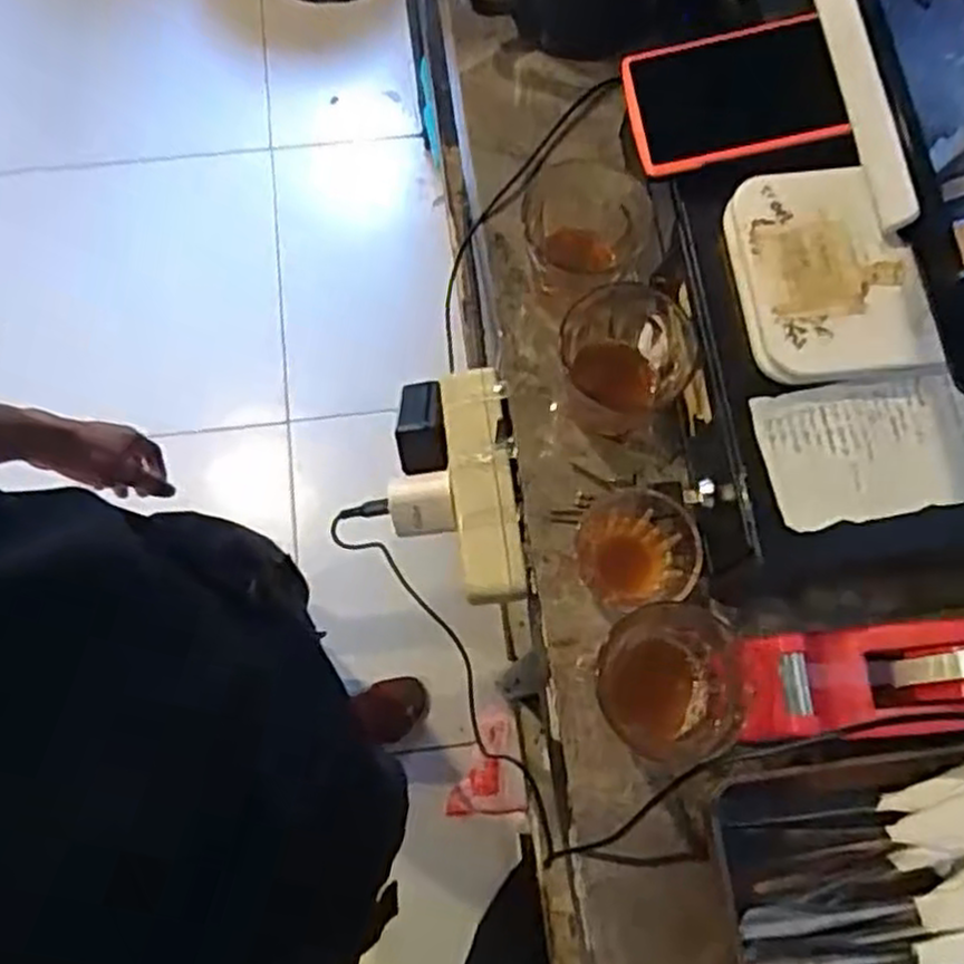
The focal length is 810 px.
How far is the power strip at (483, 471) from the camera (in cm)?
54.2
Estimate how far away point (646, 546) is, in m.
0.442
